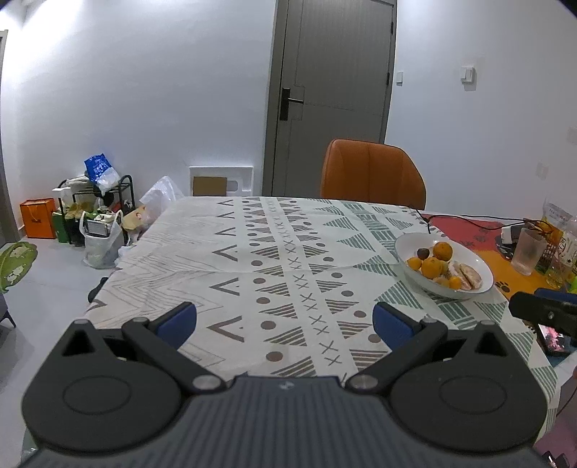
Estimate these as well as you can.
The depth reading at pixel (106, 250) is 1.49 meters.
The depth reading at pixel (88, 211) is 1.61 meters.
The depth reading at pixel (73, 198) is 1.63 meters.
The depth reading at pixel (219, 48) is 1.43 meters.
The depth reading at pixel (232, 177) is 1.84 meters.
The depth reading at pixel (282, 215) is 0.62 meters.
